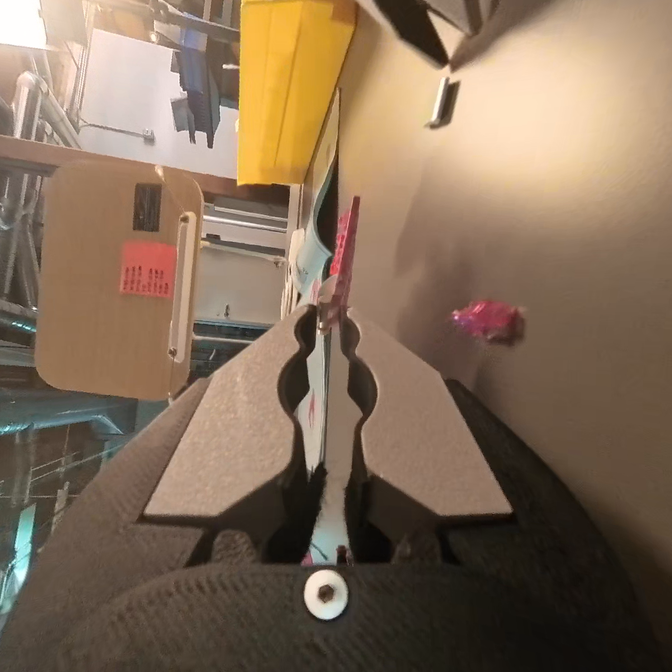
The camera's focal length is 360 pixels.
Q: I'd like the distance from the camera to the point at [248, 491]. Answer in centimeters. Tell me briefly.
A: The point at [248, 491] is at a depth of 6.6 cm.
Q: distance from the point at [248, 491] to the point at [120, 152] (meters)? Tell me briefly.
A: Going straight from the point at [248, 491] to the point at [120, 152] covers 5.806 m.
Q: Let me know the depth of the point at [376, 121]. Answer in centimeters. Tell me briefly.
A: The estimated depth of the point at [376, 121] from the camera is 25.9 cm.
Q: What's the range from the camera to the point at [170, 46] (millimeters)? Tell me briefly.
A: In camera coordinates, the point at [170, 46] has a depth of 4957 mm.
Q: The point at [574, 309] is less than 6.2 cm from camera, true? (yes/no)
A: No
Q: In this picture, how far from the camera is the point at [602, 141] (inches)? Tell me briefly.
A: Measured from the camera, the point at [602, 141] is 3.5 in away.
